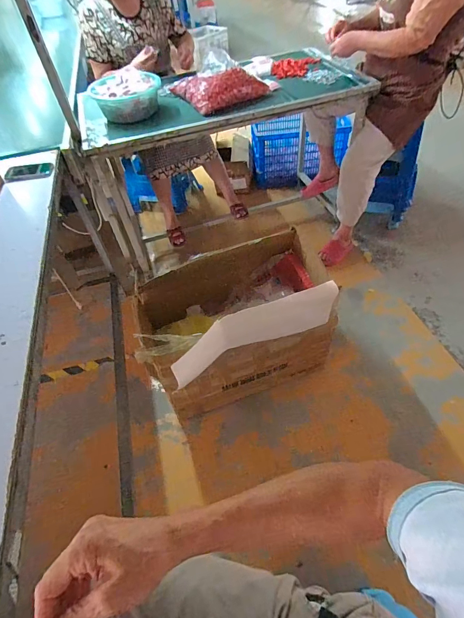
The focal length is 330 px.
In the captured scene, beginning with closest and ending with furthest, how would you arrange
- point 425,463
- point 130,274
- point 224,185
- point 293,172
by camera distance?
point 425,463, point 130,274, point 224,185, point 293,172

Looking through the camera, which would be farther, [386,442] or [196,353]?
[386,442]

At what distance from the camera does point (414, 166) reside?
179.2cm

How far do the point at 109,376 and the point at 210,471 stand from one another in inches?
24.91

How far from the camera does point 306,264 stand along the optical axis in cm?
124.4

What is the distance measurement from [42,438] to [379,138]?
73.72 inches

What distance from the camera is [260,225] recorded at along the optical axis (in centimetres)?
221.6

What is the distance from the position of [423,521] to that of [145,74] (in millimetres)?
1707

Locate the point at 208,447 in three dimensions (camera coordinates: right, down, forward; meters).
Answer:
(-0.088, 0.521, 1.254)

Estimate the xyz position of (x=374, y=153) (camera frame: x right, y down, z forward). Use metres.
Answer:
(0.671, -0.734, 1.573)

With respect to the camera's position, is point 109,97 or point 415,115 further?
point 415,115

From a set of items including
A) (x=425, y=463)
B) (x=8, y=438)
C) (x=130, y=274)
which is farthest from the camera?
(x=130, y=274)

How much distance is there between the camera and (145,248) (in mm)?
2027

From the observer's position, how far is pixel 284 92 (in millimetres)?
1468

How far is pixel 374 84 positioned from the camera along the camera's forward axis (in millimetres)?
1410

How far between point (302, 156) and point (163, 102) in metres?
1.097

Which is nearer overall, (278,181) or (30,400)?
(30,400)

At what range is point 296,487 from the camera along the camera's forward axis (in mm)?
341

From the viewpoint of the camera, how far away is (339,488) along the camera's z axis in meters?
0.337

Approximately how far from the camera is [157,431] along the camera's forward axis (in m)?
1.294

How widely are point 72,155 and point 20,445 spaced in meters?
1.126

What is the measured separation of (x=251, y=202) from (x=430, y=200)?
1.167 meters

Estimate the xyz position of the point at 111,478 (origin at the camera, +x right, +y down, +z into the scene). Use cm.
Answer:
(-43.8, 61.7, 121.6)
